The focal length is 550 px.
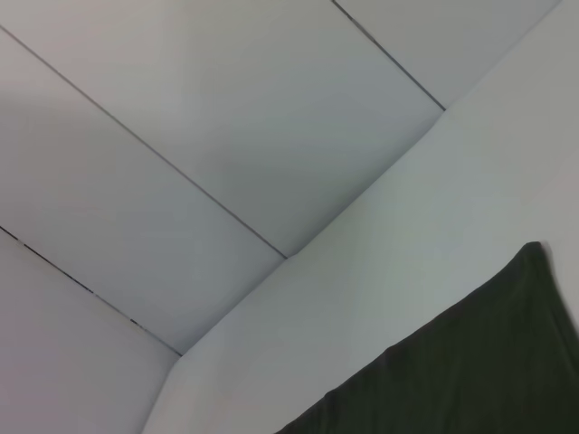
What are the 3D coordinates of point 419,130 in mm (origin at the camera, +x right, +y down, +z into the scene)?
(195, -139, 861)

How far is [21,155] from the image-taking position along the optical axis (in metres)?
1.017

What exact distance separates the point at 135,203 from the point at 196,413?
0.398 m

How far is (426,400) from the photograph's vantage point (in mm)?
426

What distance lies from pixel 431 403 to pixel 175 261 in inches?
29.29

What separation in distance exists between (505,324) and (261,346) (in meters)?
0.471

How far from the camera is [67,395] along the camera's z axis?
3.313ft

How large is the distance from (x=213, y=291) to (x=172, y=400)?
21.7 centimetres

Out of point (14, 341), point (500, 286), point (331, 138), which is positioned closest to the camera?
point (500, 286)

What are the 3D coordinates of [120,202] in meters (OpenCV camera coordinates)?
(-0.326, -0.032, 1.029)

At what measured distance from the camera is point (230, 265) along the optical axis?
3.473ft

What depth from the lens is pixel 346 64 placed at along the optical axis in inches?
32.57

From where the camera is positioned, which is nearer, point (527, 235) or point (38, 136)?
point (527, 235)

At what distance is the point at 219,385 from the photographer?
2.826 feet

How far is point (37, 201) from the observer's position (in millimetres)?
1065

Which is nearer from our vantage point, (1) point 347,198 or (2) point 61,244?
(1) point 347,198

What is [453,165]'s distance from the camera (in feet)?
2.257

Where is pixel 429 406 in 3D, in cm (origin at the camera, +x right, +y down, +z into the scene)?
(10.2, 14.2, 41.9)

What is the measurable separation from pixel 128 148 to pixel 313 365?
0.545 meters

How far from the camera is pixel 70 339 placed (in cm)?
107.9

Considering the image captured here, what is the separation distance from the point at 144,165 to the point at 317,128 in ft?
1.054

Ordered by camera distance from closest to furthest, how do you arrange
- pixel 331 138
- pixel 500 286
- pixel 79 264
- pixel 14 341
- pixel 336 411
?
pixel 500 286
pixel 336 411
pixel 331 138
pixel 14 341
pixel 79 264
